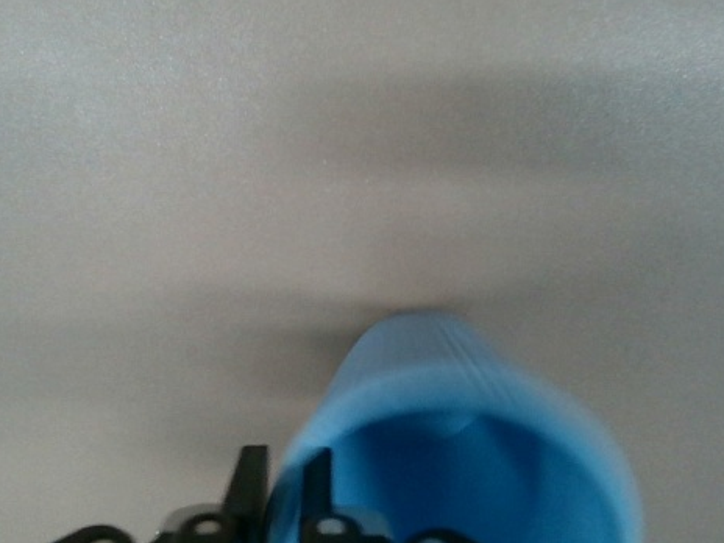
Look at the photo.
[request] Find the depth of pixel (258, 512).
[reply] It's about 0.133 m away.
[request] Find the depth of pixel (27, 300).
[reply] It's about 0.224 m away.
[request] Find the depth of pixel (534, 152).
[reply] It's about 0.219 m away.
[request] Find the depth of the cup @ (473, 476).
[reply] It's about 0.209 m away.
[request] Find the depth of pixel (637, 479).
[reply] It's about 0.258 m away.
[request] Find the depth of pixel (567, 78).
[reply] It's about 0.212 m away.
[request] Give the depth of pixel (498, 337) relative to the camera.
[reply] Depth: 0.237 m.
